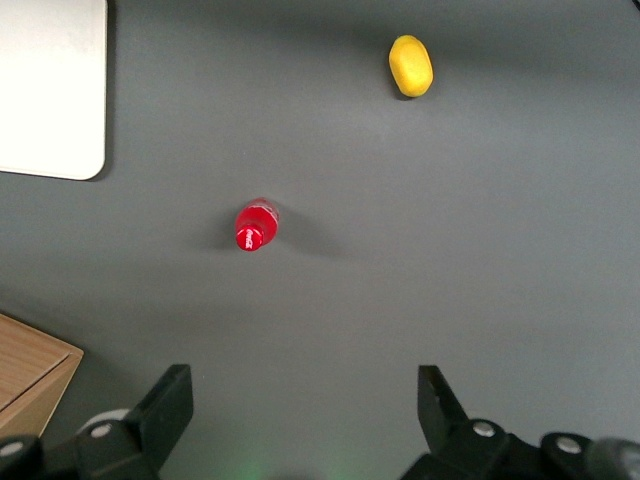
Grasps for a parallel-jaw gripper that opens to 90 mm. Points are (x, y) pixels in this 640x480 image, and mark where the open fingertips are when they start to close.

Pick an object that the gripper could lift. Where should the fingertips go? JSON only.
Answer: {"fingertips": [[383, 52], [431, 87]]}

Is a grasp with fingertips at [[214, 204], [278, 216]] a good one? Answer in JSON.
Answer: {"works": false, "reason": "slips"}

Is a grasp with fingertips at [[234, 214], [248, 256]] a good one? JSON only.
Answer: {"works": true}

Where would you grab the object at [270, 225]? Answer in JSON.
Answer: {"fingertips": [[222, 223], [285, 232]]}

